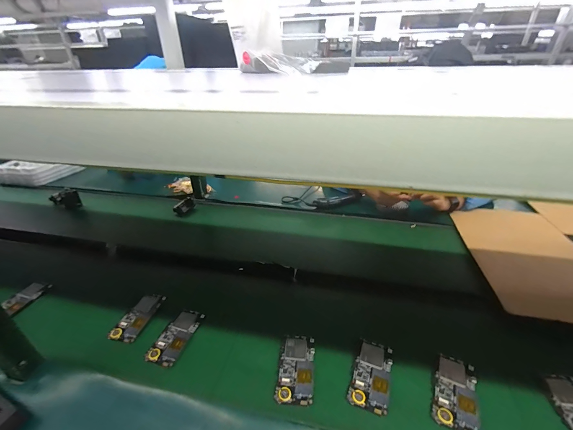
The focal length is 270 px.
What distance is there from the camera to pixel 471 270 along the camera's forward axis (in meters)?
0.678

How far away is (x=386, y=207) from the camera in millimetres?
947

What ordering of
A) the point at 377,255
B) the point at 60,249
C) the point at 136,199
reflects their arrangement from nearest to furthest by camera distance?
the point at 377,255 → the point at 60,249 → the point at 136,199

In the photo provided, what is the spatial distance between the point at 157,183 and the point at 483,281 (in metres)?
1.501

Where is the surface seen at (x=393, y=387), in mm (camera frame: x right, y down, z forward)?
(189, 306, 478)

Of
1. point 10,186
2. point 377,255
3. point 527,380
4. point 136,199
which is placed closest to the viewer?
point 527,380

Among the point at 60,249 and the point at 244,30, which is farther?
the point at 60,249

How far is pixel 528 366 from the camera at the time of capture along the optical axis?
1.600ft

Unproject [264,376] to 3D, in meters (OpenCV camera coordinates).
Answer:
(-0.039, 0.293, 0.489)

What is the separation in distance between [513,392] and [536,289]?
26.7 centimetres

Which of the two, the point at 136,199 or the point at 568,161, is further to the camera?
the point at 136,199

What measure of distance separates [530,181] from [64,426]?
67.8 cm

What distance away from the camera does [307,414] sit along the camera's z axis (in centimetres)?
43.0

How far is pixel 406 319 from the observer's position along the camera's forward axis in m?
0.602

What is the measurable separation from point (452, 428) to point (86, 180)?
5.504 feet

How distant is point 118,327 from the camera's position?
57.3 cm

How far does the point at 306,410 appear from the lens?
0.436 metres

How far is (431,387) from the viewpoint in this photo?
18.44 inches

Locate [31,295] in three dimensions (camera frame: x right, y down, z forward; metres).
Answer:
(-0.640, 0.202, 0.676)

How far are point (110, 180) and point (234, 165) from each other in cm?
148.5

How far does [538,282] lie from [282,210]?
735mm

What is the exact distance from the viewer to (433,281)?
2.157ft

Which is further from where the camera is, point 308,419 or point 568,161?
point 308,419
